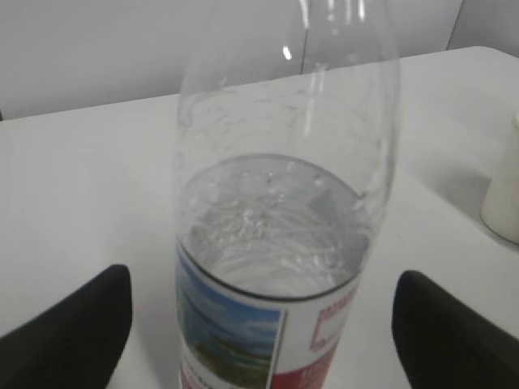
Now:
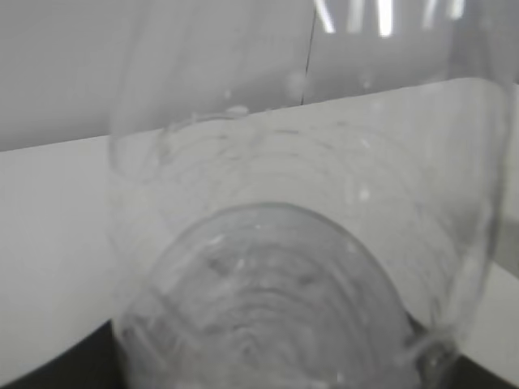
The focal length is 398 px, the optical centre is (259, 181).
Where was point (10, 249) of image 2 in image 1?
[56, 198]
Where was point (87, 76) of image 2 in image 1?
[109, 49]
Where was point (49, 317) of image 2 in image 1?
[95, 249]
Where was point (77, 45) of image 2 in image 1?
[100, 20]
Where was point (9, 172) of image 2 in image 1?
[46, 135]
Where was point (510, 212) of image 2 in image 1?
[489, 171]
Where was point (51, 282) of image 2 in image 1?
[93, 224]
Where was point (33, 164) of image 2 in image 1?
[66, 129]
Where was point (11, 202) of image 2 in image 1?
[52, 160]
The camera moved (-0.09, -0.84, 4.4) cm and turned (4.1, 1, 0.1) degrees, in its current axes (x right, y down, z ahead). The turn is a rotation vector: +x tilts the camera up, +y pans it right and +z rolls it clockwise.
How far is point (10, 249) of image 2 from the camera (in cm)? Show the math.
Match in image 1: (56, 198)
Lens distortion: small
With the camera's turn undone = (56, 198) rotated by (-4.1, -1, -0.1) degrees = (46, 227)
Disparity in x = 46 - 10 = 36 px
Pixels from centre = 46 - 259 = -213 px
Depth = (focal length · move right - pixels from centre · move ahead) / disparity = (398 · (-0.09) - (-213) · 4.4) / 36 = (-35.82 - (-937.2)) / 36 = 901.38 / 36 = 25.0 cm
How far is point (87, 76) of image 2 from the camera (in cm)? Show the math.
Match in image 1: (109, 49)
Lens distortion: small
With the camera's turn undone = (109, 49) rotated by (-4.1, -1, -0.1) degrees = (104, 79)
Disparity in x = 104 - 87 = 17 px
Pixels from centre = 104 - 259 = -155 px
Depth = (focal length · move right - pixels from centre · move ahead) / disparity = (398 · (-0.09) - (-155) · 4.4) / 17 = (-35.82 - (-682)) / 17 = 646.18 / 17 = 38.0 cm
